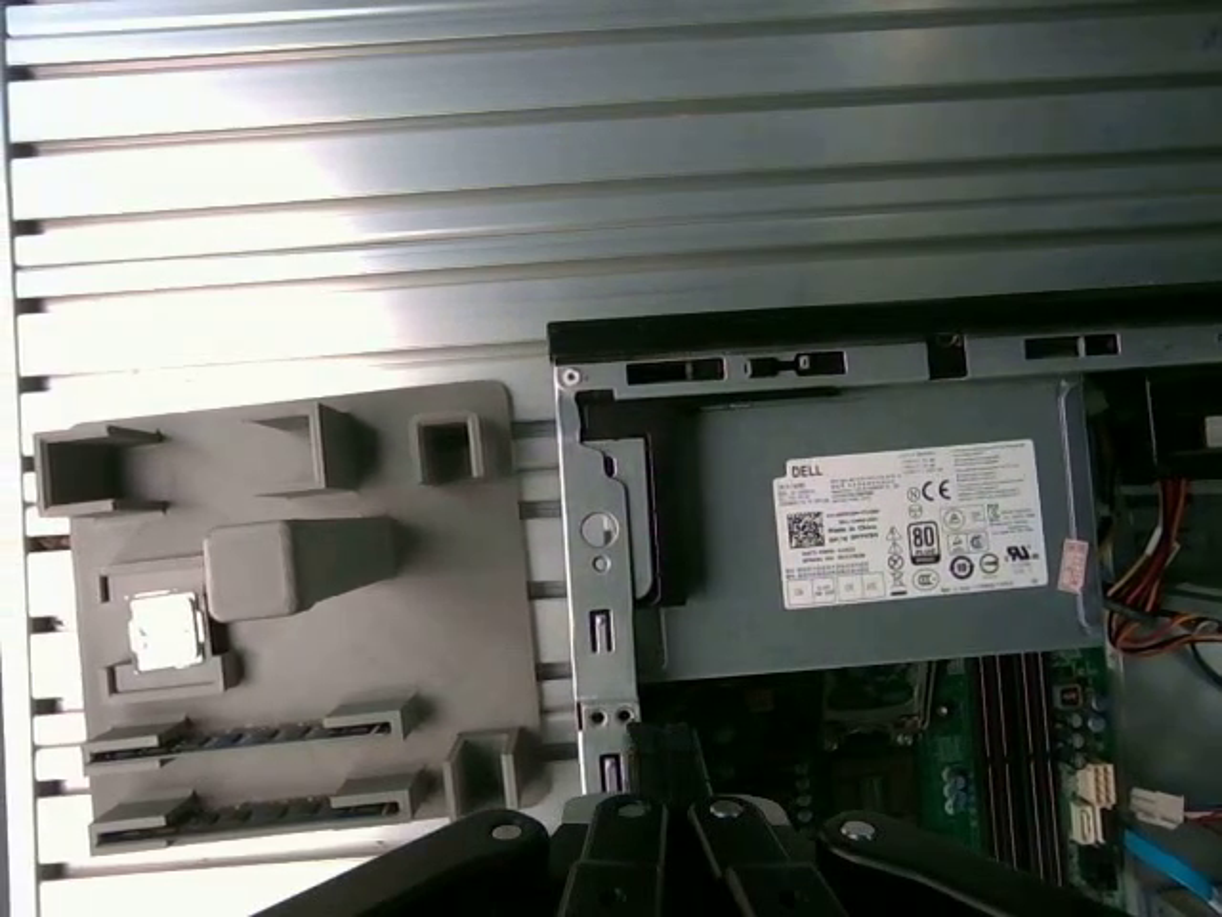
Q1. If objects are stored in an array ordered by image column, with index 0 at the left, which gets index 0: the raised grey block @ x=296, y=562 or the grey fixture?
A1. the raised grey block

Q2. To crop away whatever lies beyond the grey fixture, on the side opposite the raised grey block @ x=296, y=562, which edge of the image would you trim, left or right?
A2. right

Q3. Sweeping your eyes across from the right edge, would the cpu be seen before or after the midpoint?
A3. after

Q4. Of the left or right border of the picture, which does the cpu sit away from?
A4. right

